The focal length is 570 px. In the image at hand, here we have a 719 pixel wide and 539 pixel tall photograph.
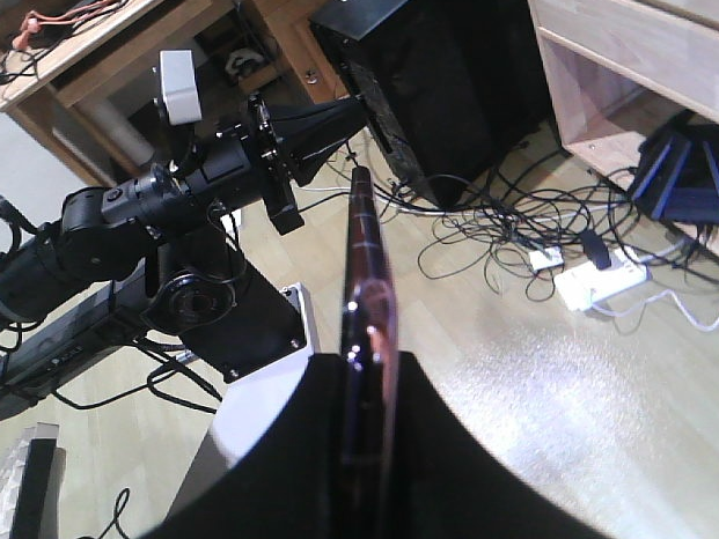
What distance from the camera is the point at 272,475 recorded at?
7.4 centimetres

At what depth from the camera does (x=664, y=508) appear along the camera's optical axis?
1.015 m

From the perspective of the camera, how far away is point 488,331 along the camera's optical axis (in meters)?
1.364

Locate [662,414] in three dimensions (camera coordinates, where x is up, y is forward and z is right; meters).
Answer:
(-0.275, 1.105, 0.574)

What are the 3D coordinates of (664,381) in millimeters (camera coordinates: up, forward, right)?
(-219, 1141, 596)

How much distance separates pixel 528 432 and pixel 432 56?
866 mm

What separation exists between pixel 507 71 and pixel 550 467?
969 millimetres

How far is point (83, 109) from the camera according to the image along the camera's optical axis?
213.3 cm

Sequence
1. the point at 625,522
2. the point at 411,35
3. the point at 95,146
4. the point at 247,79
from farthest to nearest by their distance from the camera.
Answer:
the point at 247,79
the point at 95,146
the point at 411,35
the point at 625,522

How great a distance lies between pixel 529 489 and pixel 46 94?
6.206 ft

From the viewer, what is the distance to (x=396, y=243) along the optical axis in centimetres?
165.9

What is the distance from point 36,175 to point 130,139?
1.277ft

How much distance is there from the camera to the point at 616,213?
139.4 cm

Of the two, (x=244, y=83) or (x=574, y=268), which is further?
(x=244, y=83)

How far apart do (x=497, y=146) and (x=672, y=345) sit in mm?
702

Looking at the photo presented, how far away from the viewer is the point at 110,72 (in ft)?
5.400

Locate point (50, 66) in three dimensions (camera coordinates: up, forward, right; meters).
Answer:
(0.556, 1.570, -0.843)

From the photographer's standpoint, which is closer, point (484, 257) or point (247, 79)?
point (484, 257)

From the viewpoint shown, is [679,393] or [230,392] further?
[679,393]

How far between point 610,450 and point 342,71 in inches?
41.79

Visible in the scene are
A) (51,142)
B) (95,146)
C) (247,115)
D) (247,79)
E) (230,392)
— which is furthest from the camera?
(247,79)

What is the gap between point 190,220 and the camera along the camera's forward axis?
1.453ft

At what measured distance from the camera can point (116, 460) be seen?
1.593 metres
